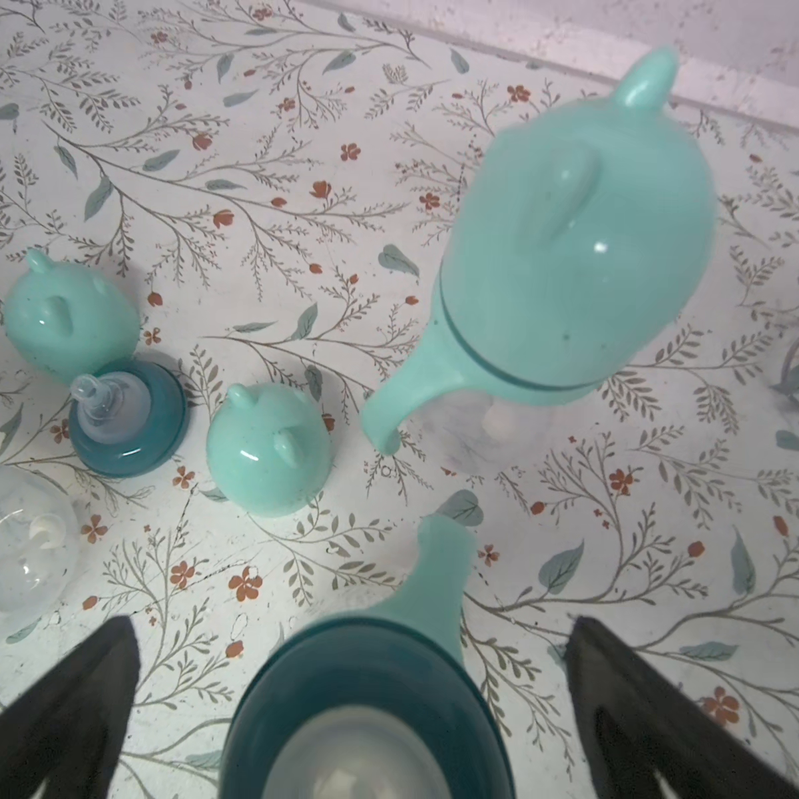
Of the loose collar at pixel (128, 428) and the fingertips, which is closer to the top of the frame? The loose collar at pixel (128, 428)
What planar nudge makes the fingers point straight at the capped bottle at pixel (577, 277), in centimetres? Right: 5.1 centimeters, then up: 6.4 centimeters
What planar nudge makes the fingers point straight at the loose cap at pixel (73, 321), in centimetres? Left: 16.1 centimeters, then up: 0.8 centimeters
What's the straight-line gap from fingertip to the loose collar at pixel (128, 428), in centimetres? 20.1 centimeters
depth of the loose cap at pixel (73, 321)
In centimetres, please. 25.3 centimeters
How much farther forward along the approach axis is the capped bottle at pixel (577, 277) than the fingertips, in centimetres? 4.1 centimeters
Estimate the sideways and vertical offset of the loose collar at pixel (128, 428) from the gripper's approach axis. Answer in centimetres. Left: 12.7 centimeters, then down: 4.0 centimeters
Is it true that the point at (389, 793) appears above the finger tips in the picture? No
